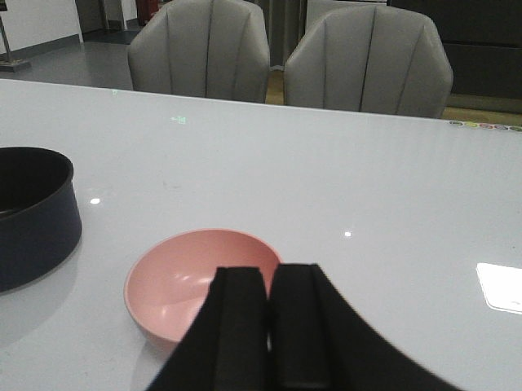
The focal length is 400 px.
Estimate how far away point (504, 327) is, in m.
0.365
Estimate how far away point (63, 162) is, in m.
0.462
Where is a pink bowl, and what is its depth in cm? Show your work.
Pixel: (167, 283)
Opposite edges: (132, 316), (259, 239)
Size in pixels = √((259 - 132)² + (316 - 239)²) = 149 px
Real size ≈ 13.1 cm
Distance = focal length · real size / size in pixels = 400 · 13.1 / 149 = 35.2 cm
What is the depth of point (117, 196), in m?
0.561
